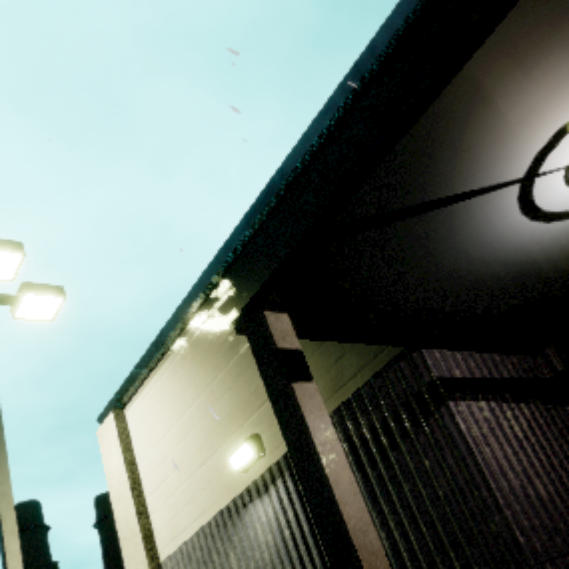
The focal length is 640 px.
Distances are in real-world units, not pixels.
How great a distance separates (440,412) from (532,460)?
0.99m

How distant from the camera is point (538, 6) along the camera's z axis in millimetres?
3036

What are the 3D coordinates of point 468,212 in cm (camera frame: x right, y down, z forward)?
(121, -46, 420)

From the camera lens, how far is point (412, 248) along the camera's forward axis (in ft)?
14.2

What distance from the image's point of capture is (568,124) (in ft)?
12.5

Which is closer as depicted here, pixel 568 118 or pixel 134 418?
pixel 568 118

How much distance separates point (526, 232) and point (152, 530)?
7019 millimetres

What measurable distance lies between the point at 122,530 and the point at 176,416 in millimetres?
2091

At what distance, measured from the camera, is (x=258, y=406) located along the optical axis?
749 cm

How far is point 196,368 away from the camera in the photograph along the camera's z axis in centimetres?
866

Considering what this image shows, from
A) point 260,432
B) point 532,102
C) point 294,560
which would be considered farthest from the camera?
point 260,432

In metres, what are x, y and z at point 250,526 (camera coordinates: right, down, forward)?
(-0.40, 2.86, 7.36)

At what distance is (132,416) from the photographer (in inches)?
393

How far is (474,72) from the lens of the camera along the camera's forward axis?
3.24 m

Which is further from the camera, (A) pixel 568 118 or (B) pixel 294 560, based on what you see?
(B) pixel 294 560

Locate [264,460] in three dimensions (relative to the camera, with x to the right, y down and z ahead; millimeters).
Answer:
(-234, 2052, 7286)

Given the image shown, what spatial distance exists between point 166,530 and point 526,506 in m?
5.51

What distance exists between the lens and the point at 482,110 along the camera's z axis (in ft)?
11.4

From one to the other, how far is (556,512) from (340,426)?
217 centimetres

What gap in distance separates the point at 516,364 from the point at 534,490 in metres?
1.62

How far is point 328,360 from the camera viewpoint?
21.8 feet

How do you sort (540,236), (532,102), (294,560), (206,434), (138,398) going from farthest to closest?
(138,398)
(206,434)
(294,560)
(540,236)
(532,102)

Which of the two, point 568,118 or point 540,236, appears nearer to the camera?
point 568,118
